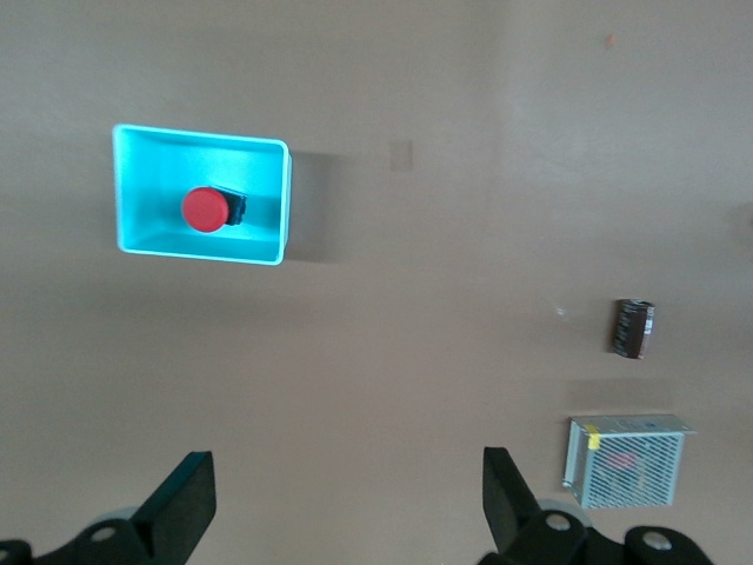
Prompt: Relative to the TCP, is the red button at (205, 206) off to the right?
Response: no

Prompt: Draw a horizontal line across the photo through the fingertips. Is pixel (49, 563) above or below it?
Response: below

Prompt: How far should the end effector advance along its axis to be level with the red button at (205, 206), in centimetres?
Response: 23.1 centimetres

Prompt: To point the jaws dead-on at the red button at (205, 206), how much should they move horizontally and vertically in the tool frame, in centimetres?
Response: left by 13.8 centimetres / up by 11.1 centimetres

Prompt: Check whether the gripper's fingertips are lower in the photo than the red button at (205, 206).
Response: yes

